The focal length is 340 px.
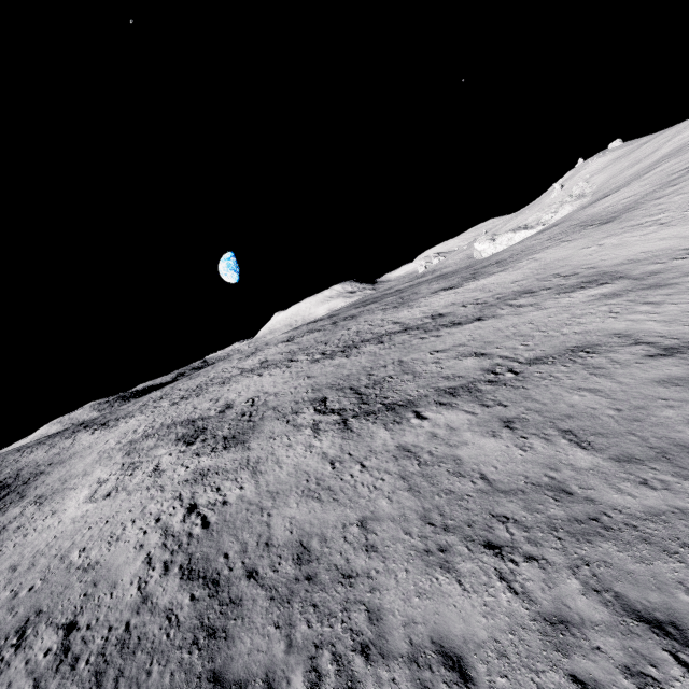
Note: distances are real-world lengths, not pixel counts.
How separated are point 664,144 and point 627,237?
5814cm

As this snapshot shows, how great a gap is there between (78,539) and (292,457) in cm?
1246

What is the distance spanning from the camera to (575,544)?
8812mm

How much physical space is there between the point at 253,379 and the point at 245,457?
23037 mm

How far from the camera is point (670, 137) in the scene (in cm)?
6975

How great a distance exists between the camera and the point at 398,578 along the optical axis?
31.2ft

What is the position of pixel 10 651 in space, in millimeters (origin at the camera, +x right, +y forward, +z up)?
(-11727, 12086, -10783)

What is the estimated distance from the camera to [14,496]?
35625 mm

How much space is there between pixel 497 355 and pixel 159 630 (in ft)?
66.0

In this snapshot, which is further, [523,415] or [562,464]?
[523,415]

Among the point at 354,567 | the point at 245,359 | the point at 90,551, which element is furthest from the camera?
the point at 245,359

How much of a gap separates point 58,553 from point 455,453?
68.2ft

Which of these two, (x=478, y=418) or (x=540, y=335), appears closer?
(x=478, y=418)

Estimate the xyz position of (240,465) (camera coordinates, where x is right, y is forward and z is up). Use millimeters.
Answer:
(-5899, 19562, -6877)

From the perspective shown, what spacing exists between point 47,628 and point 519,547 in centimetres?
1654

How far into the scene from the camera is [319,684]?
25.4 feet

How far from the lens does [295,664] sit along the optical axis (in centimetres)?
828

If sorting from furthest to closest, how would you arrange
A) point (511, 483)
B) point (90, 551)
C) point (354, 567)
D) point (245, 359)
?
point (245, 359) → point (90, 551) → point (511, 483) → point (354, 567)

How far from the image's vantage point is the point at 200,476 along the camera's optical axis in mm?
20172

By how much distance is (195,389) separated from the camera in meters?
56.1

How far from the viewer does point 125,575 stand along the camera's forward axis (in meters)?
13.8

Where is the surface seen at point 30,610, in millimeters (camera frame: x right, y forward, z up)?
(-12732, 13977, -10810)

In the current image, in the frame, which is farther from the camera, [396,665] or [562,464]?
[562,464]
